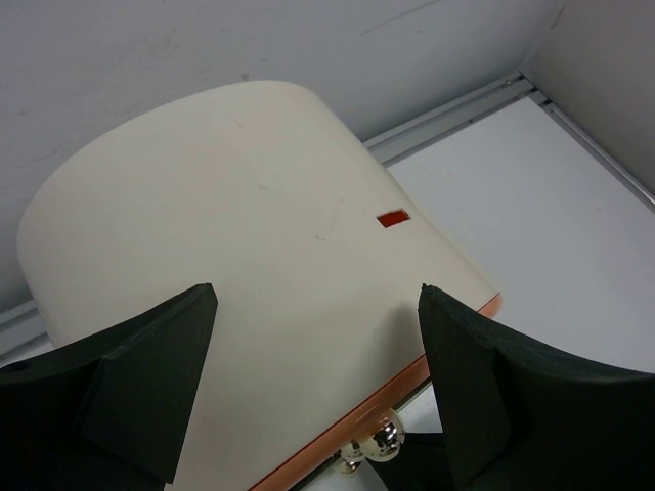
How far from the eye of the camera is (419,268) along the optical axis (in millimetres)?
180

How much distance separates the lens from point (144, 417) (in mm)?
96

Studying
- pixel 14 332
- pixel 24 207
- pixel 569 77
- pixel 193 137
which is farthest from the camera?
pixel 569 77

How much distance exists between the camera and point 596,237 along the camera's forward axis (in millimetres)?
494

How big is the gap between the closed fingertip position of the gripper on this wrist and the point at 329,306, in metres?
0.02

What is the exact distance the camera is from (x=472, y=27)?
492 millimetres

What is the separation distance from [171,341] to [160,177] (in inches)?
3.84

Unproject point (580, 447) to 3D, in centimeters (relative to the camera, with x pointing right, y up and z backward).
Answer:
(3.6, -2.9, -5.7)

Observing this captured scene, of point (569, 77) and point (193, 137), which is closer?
point (193, 137)

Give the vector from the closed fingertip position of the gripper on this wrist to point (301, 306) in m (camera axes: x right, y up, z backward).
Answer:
(-0.005, -0.006, -0.013)

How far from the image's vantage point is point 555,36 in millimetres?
609

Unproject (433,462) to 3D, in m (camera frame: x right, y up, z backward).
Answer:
(0.069, -0.147, -0.270)

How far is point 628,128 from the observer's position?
0.59 m

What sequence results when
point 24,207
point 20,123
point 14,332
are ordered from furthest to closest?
point 14,332 > point 24,207 > point 20,123

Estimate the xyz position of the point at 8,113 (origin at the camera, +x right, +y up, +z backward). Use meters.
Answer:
(-0.218, 0.090, -0.269)

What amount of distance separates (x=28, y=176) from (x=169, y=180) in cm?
21.2

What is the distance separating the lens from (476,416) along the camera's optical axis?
3.66 inches

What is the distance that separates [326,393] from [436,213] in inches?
14.53

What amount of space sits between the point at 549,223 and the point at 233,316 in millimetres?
460

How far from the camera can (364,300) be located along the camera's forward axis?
0.546ft

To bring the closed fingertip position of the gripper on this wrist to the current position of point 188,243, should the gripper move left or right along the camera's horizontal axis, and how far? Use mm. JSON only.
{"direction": "left", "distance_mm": 54}

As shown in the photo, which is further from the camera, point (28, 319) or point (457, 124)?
point (457, 124)

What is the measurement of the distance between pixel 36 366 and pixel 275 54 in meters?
0.34

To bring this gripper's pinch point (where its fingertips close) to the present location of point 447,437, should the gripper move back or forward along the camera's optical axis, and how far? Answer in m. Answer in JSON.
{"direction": "back", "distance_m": 0.033}

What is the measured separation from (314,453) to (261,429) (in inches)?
0.84

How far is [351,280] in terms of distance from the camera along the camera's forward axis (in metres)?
0.17

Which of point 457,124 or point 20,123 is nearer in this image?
point 20,123
